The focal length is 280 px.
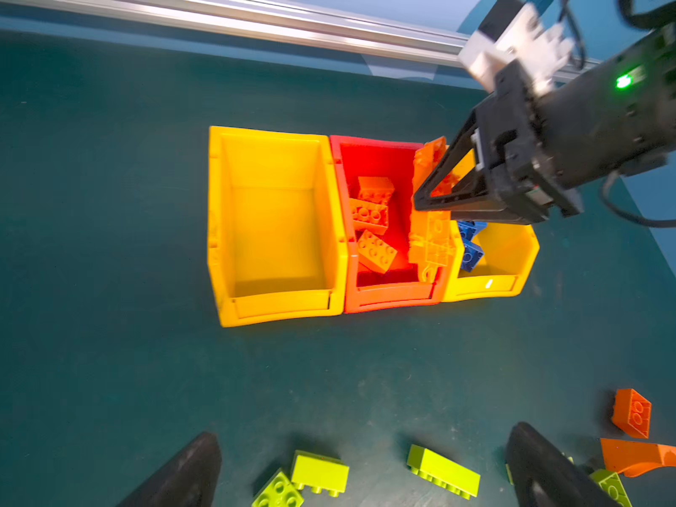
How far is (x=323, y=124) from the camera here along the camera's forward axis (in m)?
0.45

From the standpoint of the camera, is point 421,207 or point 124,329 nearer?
point 421,207

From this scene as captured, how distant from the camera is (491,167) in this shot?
17.4 centimetres

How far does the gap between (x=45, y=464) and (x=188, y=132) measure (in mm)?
340

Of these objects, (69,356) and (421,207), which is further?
(69,356)

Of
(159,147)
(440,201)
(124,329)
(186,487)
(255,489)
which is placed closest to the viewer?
(186,487)

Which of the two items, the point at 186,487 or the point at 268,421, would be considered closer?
the point at 186,487

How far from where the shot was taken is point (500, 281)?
1.115 ft

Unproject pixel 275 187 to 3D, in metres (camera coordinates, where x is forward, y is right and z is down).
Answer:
(0.372, -0.078, -0.076)

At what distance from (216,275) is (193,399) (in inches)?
4.66

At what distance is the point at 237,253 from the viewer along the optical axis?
0.33m

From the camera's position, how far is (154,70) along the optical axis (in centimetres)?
41.6

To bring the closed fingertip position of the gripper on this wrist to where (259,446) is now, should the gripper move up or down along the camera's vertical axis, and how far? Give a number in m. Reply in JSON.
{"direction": "down", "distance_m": 0.114}

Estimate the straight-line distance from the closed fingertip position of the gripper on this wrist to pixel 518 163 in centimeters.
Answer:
15.6

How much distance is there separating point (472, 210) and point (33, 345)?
388 mm

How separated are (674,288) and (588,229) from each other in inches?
7.48

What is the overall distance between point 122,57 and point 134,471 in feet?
1.50

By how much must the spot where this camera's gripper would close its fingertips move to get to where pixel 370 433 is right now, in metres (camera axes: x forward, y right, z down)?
(0.196, 0.028, 0.119)

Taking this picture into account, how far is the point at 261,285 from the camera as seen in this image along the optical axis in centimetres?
32.4

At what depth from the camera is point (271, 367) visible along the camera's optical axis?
294mm

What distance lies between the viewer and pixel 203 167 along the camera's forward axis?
37.2 cm

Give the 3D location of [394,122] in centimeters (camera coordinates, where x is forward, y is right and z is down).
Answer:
(48.0, 9.6, -20.0)

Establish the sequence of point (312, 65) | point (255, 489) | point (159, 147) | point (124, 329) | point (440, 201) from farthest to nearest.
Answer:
1. point (312, 65)
2. point (159, 147)
3. point (124, 329)
4. point (255, 489)
5. point (440, 201)

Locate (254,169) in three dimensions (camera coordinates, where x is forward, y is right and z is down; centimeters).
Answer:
(34.4, -9.5, -8.9)

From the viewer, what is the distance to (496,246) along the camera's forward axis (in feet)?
1.24

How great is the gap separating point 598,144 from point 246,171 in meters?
0.32

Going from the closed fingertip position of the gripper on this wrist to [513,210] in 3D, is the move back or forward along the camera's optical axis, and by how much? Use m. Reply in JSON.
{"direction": "forward", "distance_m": 0.094}
